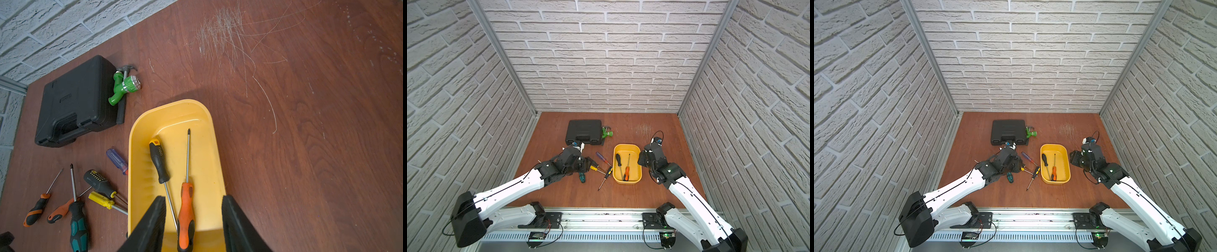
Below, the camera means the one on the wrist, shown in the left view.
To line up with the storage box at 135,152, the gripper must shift left.
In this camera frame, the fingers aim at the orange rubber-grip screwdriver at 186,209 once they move down.
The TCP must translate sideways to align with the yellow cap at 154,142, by 9 cm left.
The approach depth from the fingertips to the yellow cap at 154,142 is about 19 cm.
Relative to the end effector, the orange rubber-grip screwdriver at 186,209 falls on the left.
